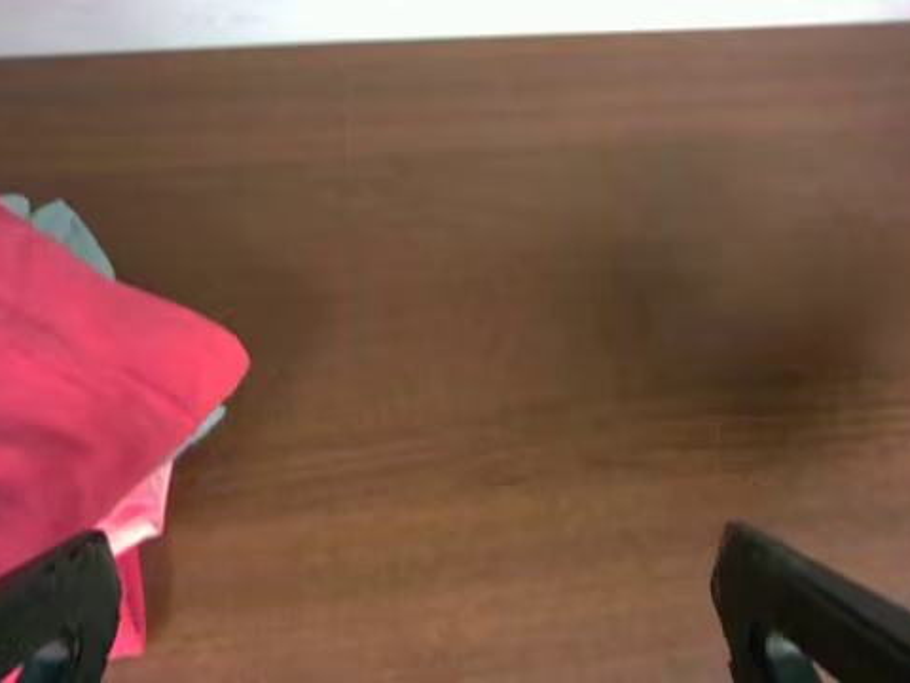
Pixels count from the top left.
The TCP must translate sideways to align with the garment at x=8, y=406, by 16.5 centimetres to the left.
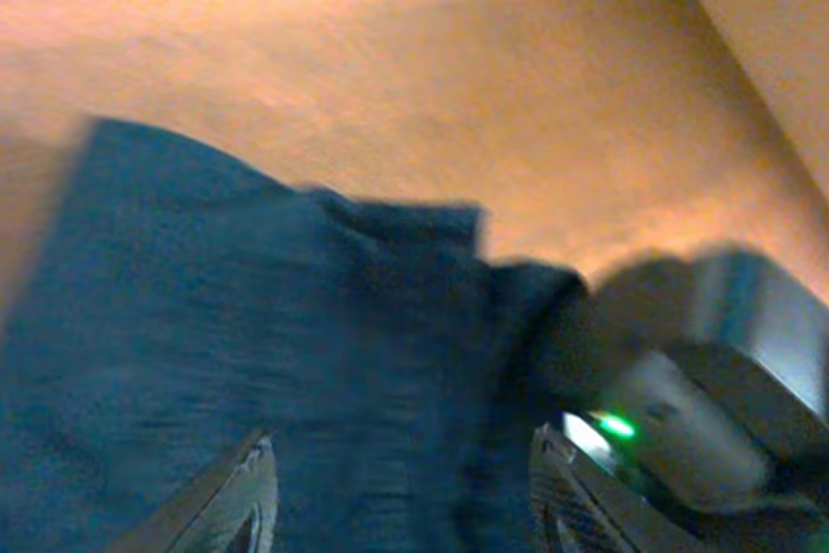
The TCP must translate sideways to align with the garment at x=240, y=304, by 9.5 centimetres to the left.
